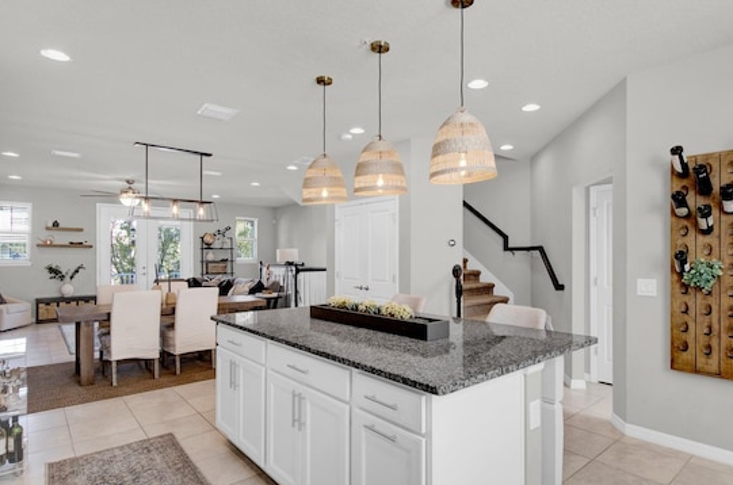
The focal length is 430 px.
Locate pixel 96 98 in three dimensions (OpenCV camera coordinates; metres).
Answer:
(-2.25, -1.20, 3.76)

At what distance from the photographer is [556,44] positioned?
266cm

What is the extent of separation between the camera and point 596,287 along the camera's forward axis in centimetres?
425

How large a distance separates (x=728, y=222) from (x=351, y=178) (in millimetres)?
4193

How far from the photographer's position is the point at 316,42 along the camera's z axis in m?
2.72

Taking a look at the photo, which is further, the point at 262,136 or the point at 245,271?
the point at 245,271

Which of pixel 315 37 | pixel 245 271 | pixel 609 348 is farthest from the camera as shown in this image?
pixel 245 271

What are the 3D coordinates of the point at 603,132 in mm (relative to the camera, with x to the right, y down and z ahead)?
(1986, -921, 3517)

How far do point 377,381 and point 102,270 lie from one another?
9.50 m

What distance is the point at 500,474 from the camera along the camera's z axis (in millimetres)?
1692

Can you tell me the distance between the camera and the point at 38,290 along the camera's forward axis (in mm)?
8689

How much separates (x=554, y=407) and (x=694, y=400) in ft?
4.66

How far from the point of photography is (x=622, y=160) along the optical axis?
126 inches

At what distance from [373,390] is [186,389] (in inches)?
130

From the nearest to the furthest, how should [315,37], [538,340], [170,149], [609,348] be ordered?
[538,340], [315,37], [609,348], [170,149]

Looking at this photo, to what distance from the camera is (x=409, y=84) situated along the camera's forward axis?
3316mm

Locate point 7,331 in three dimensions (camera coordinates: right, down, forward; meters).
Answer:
(-5.98, 1.49, 7.47)

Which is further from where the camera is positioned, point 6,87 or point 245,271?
point 245,271

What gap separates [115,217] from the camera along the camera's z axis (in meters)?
9.64

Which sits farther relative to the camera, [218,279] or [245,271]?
[245,271]

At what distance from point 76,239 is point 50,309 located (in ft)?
5.02

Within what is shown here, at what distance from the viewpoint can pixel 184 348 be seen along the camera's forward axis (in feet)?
16.0

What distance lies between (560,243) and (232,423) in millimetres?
3601
